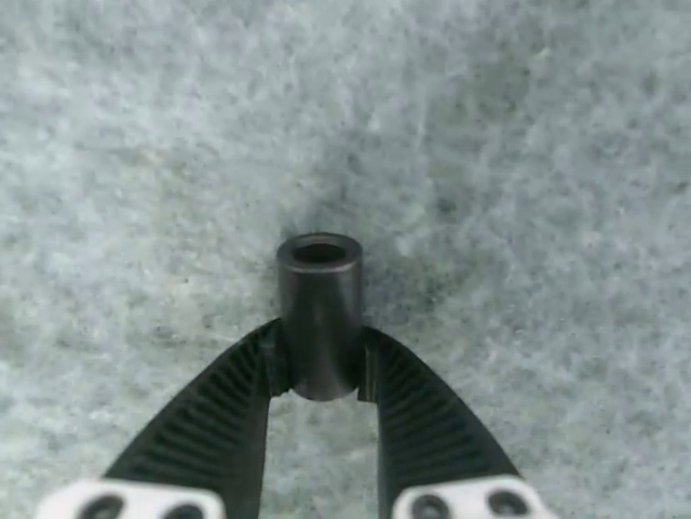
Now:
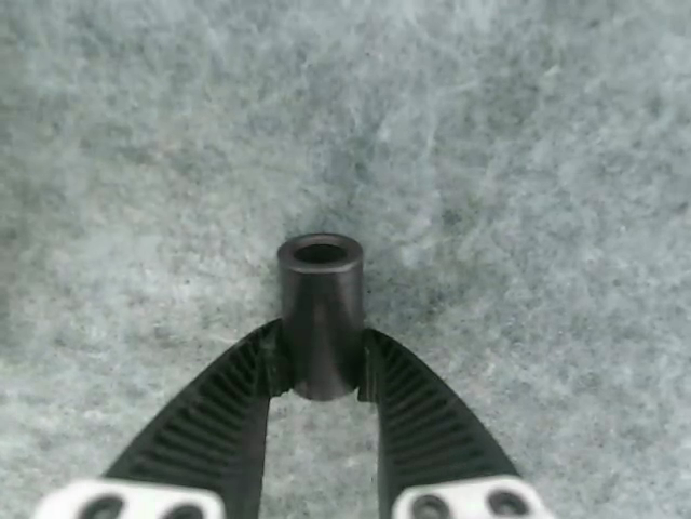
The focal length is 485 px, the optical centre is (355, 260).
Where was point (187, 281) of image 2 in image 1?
[186, 280]
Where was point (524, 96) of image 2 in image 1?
[514, 80]
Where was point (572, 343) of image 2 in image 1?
[574, 328]
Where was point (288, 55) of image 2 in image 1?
[276, 50]
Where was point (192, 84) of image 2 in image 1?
[182, 83]
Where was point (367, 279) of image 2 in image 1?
[365, 272]
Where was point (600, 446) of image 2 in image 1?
[607, 432]
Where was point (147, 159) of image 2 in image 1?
[141, 160]
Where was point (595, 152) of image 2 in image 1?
[590, 134]
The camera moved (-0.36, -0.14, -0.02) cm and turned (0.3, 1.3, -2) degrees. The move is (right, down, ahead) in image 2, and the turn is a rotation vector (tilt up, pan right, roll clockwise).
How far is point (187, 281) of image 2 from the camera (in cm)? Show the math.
In image 1: (186, 280)
Lens distortion: small
Without the rotation = (186, 280) rotated by (-0.3, -1.3, 2) degrees = (173, 277)
Shift in x = 173 - 187 = -14 px
Pixels from centre = 173 - 355 = -182 px
Depth = (focal length * move right - pixels from centre * move ahead) / shift = (485 * (-0.36) - (-182) * (-0.02)) / (-14) = (-174.6 - 3.64) / (-14) = -178.24 / (-14) = 12.7 cm
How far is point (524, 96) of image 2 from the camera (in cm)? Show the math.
In image 1: (514, 80)
Lens distortion: small
Without the rotation = (514, 80) rotated by (-0.3, -1.3, 2) degrees = (508, 90)
Shift in x = 508 - 524 = -16 px
Pixels from centre = 508 - 355 = 153 px
Depth = (focal length * move right - pixels from centre * move ahead) / shift = (485 * (-0.36) - 153 * (-0.02)) / (-16) = (-174.6 - (-3.06)) / (-16) = -171.54 / (-16) = 10.7 cm
